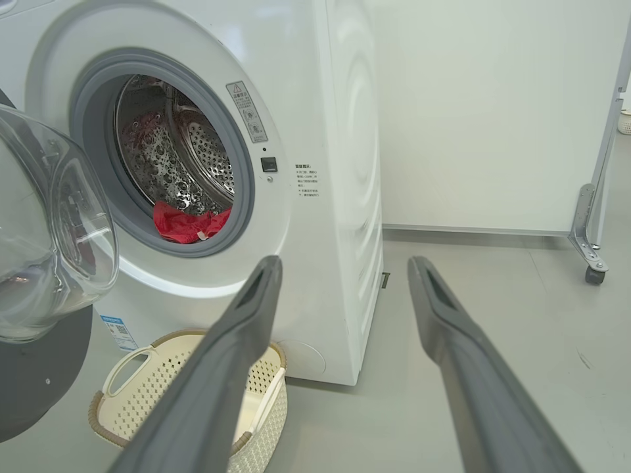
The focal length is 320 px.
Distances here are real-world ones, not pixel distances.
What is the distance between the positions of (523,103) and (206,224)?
31.49 inches

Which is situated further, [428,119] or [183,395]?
[428,119]

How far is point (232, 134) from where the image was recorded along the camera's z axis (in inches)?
17.90

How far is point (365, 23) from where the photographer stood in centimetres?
59.8

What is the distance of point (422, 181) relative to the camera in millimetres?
953

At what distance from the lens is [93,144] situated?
559 millimetres

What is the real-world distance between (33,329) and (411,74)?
35.28 inches

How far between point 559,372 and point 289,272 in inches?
22.11

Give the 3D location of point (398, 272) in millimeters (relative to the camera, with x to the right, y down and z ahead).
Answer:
(251, 109, 957)

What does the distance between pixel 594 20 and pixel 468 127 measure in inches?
12.89

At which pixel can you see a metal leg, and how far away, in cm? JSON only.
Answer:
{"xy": [580, 233], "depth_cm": 87.9}

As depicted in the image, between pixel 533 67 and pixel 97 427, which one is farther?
pixel 533 67

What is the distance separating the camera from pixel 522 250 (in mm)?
969

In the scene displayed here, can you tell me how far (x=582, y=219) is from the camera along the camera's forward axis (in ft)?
2.833

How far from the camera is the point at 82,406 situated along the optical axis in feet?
2.174

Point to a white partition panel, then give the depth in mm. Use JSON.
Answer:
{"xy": [490, 112], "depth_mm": 820}

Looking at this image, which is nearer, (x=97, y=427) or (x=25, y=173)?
(x=25, y=173)

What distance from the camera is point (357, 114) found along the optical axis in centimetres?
56.3

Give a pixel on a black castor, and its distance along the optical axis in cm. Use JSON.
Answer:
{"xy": [594, 275], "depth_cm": 77.2}

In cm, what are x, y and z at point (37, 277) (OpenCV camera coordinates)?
(-29.2, 4.3, 34.3)
